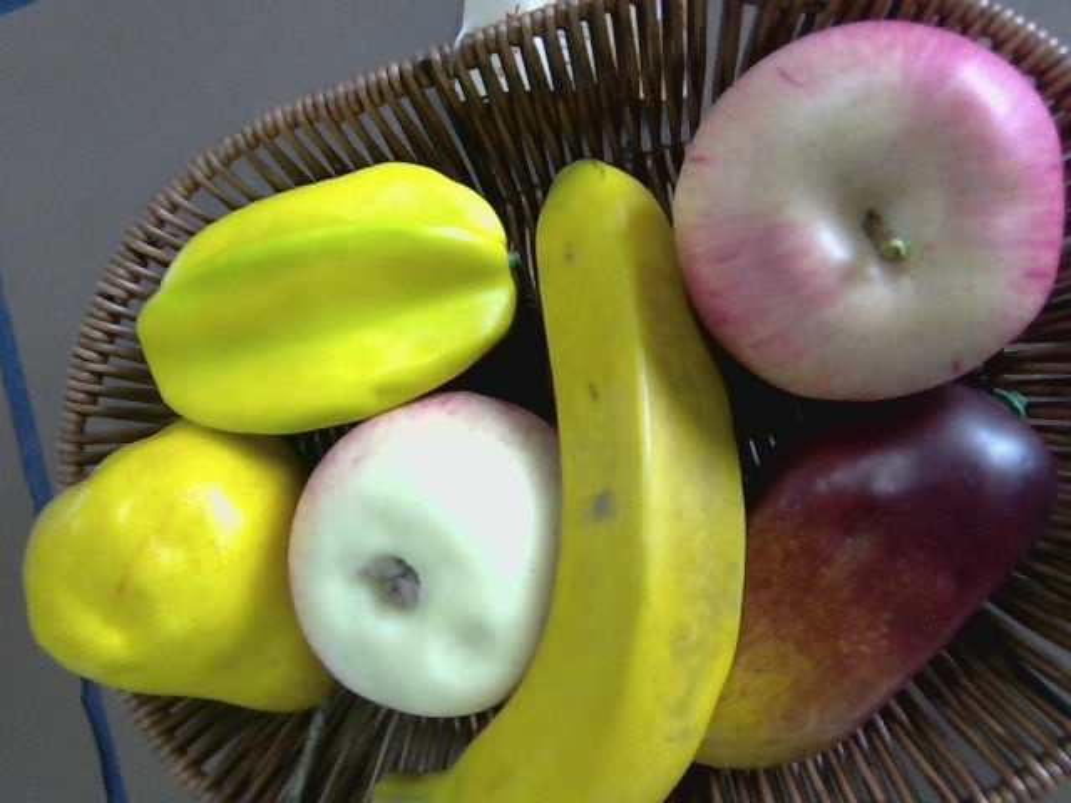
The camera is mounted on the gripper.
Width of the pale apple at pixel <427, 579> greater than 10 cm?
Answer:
nope
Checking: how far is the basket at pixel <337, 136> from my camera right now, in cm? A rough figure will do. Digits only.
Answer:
22
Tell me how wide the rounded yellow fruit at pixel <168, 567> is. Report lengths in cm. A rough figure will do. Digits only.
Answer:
6
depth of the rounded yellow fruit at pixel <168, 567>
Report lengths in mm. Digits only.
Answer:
182
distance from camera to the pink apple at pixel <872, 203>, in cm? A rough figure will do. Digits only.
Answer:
15
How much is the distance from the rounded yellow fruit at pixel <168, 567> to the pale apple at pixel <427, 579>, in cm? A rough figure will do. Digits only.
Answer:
6
